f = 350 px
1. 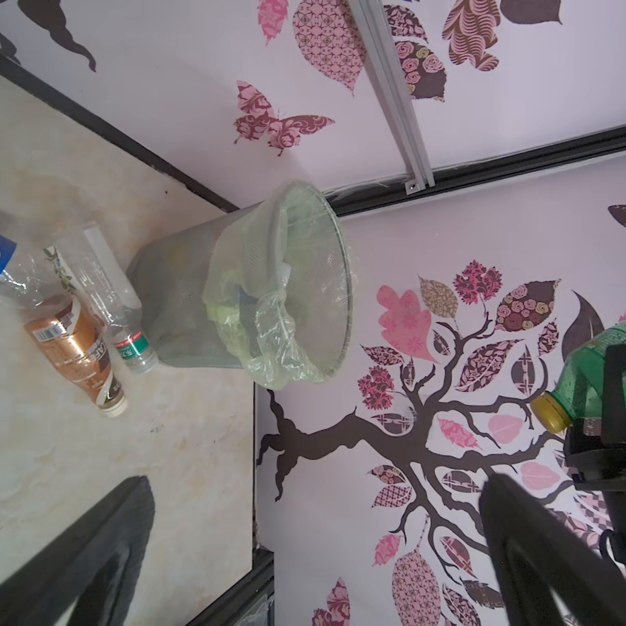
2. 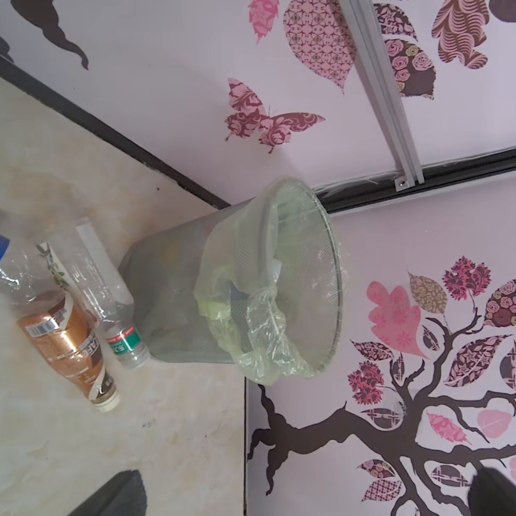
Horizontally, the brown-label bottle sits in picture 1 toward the left.
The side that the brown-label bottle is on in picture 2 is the left.
